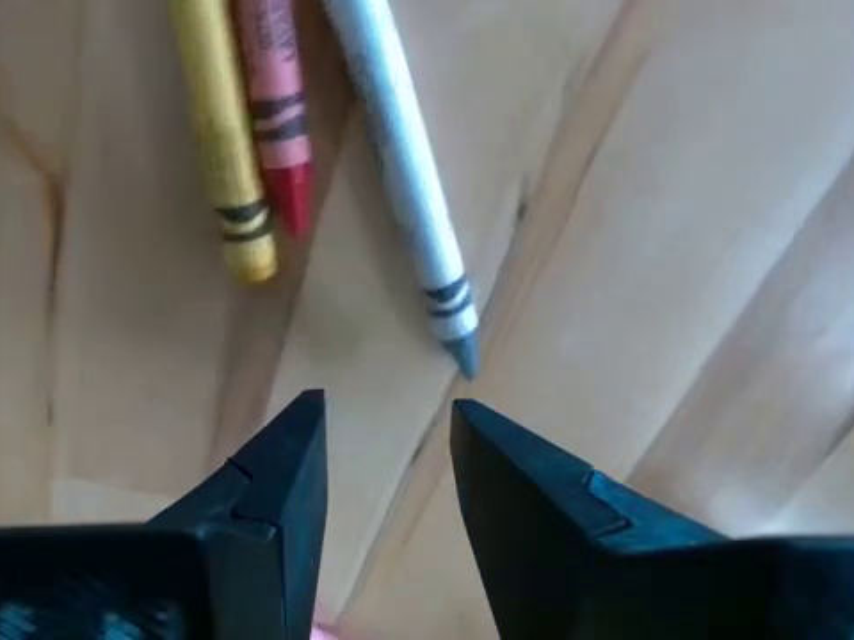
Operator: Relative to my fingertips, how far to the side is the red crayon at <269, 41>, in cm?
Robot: left 2.3
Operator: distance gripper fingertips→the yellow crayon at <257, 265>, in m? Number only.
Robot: 0.040
